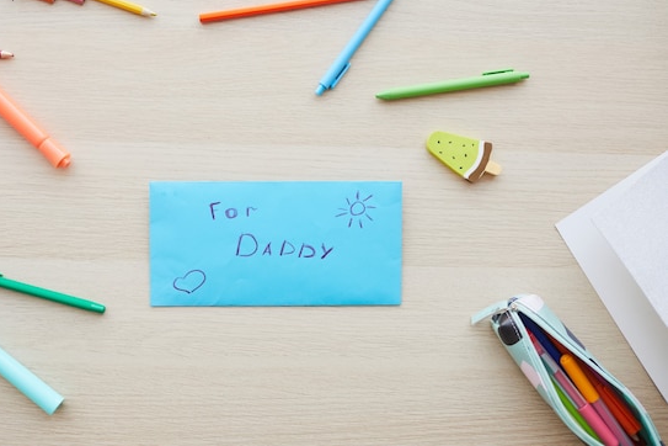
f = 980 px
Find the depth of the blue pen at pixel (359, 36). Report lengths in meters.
0.878 m.
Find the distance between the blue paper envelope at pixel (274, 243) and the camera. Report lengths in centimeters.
88.3 cm.
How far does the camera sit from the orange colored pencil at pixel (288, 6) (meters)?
0.875 m.
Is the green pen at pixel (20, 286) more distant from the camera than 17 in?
Yes.
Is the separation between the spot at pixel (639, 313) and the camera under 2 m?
Yes.
